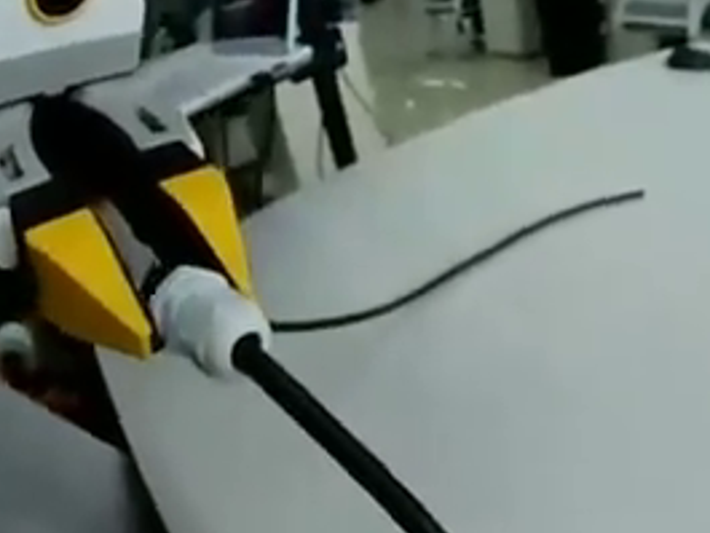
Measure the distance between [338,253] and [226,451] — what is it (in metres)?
0.220

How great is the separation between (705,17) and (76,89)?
3.224 metres

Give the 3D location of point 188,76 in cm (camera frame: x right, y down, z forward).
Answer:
(-23.7, -26.1, 72.7)

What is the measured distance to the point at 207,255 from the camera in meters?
0.151

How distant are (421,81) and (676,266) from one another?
3.869 m

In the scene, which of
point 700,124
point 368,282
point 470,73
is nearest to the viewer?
point 368,282

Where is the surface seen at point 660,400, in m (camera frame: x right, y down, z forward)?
(0.167, 0.072, 0.273)

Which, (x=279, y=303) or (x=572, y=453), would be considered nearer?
(x=572, y=453)

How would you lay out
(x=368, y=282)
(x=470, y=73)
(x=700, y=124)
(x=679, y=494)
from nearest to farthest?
(x=679, y=494), (x=368, y=282), (x=700, y=124), (x=470, y=73)

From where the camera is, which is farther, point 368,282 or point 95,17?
point 368,282

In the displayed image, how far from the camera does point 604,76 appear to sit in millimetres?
812

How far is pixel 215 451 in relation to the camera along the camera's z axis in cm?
34.0

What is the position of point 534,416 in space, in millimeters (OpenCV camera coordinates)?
(97, 82, 291)

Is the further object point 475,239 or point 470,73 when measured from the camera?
point 470,73

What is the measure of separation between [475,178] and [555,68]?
3.347 meters

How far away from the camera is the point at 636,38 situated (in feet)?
9.685

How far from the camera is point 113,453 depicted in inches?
14.38

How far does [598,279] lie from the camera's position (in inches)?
14.90

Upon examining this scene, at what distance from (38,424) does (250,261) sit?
26.3 cm

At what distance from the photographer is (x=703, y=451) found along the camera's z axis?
23.6 cm

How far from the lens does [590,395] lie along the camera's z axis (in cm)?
29.1

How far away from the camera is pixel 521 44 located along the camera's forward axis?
3.898 m

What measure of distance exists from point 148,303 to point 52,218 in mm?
40
